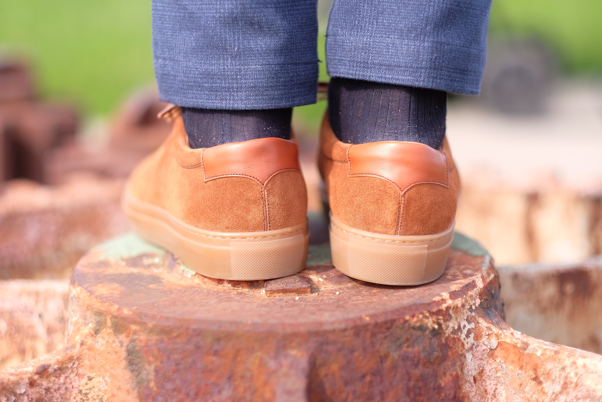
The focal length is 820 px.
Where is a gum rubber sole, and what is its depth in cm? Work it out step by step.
Pixel: (221, 245)
Endpoints: (130, 222), (304, 263)
Size in the image = √((304 - 130)² + (263 - 222)²) = 179 px
True size ≈ 11.9 cm
Distance from the camera = focal length · true size / size in the image = 820 · 11.9 / 179 = 54.5 cm
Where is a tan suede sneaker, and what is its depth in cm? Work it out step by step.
Pixel: (223, 206)
Endpoints: (129, 179), (308, 231)
Size in the image = √((308 - 129)² + (231 - 179)²) = 186 px
True size ≈ 12.4 cm
Distance from the camera = focal length · true size / size in the image = 820 · 12.4 / 186 = 54.7 cm
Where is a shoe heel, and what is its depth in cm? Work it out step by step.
Pixel: (389, 255)
Endpoints: (331, 250), (447, 260)
Size in the image = √((447 - 331)² + (260 - 250)²) = 116 px
True size ≈ 7.6 cm
Distance from the camera = focal length · true size / size in the image = 820 · 7.6 / 116 = 53.7 cm
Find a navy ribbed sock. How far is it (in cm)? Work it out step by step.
Pixel: (386, 113)
Endpoints: (328, 105), (445, 120)
Size in the image = √((445 - 328)² + (120 - 105)²) = 118 px
True size ≈ 8.0 cm
Distance from the camera = focal length · true size / size in the image = 820 · 8.0 / 118 = 55.6 cm
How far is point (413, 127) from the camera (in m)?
0.552
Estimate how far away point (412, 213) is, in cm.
53.0
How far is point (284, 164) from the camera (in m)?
0.548
